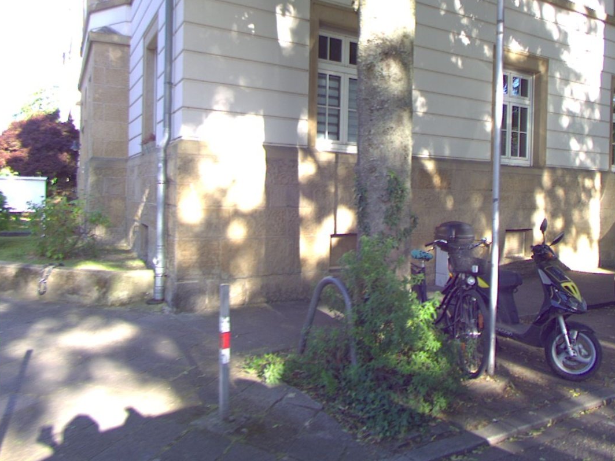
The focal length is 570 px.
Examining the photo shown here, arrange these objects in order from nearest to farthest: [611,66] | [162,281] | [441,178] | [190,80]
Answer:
[190,80], [162,281], [441,178], [611,66]

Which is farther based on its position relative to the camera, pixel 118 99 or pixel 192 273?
pixel 118 99

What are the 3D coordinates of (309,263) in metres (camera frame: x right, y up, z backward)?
(0.02, -0.42, -7.80)

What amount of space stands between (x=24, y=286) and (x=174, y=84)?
3.16 m

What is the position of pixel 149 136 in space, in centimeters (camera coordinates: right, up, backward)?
(-242, 139, -876)

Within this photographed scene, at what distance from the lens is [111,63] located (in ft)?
36.9

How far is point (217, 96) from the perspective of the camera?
6999 millimetres

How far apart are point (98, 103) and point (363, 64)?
7969 mm

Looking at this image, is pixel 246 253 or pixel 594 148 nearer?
pixel 246 253

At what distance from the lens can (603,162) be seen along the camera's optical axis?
11699 mm

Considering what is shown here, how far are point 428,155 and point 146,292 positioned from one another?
4.65m

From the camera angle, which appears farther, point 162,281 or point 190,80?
point 162,281

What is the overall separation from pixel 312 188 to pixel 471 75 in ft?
12.0

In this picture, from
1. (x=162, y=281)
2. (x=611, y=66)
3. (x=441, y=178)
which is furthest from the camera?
(x=611, y=66)

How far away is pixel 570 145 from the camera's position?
11.0 meters

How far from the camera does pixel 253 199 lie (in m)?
7.27

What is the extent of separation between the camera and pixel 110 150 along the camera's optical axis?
37.2ft

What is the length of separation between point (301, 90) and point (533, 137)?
536cm

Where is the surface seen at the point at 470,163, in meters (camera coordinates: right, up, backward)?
(2.70, 1.07, -9.43)

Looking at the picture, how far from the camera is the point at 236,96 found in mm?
7151

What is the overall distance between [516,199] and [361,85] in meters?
6.30

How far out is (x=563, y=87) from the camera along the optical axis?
10.8 m

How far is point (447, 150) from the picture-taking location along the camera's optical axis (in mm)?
9208
